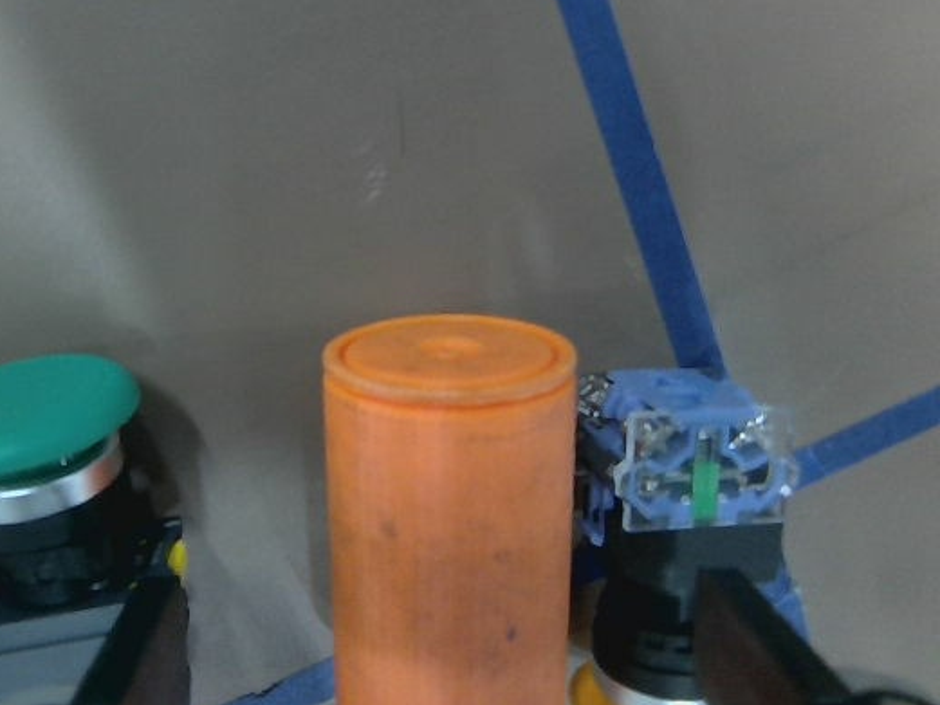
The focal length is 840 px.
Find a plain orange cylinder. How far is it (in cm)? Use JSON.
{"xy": [448, 406], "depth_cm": 13.5}
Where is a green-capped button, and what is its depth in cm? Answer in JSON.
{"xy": [20, 415], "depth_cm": 14.7}
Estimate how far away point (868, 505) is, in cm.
20.3
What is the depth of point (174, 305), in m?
0.17
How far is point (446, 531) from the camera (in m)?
0.14
